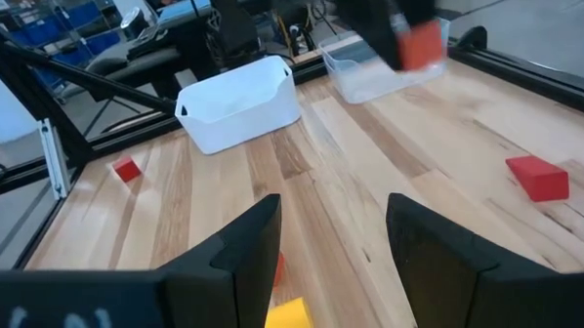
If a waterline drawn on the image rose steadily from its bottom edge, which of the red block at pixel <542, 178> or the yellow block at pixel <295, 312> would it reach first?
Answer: the yellow block
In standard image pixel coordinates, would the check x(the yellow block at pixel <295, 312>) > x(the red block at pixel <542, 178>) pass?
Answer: no
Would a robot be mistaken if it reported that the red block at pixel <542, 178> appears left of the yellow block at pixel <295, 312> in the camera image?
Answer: yes
